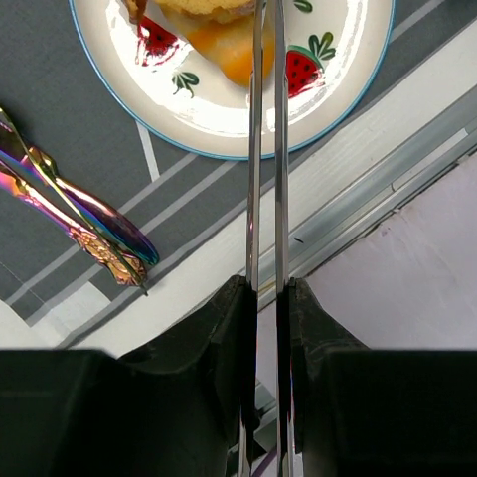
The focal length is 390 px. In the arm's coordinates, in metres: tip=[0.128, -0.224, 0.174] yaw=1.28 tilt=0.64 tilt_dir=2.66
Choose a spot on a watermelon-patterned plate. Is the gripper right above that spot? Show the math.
Watermelon-patterned plate: at (161, 79)
Going straight down, the gripper lands at: (248, 210)
Offset right in the picture ~ -0.058 m
Offset up in the picture ~ 0.093 m
Picture right, in the arm's axes = (cos(yaw), sin(yaw)) = (cos(1.28), sin(1.28)) = (0.287, 0.958)
Picture up, in the arm's axes = (-sin(yaw), cos(yaw)) = (-0.958, 0.287)
Move = offset right * picture right + offset up * picture up = -0.058 * (0.287, 0.958) + 0.093 * (-0.958, 0.287) = (-0.106, -0.029) m
Goal = tip + move = (0.128, -0.224) + (-0.106, -0.029) = (0.022, -0.253) m
Length of the move = sqrt((-0.106)**2 + (-0.029)**2) = 0.110 m
Lined up (within 0.02 m)? 0.110 >= 0.02, so no
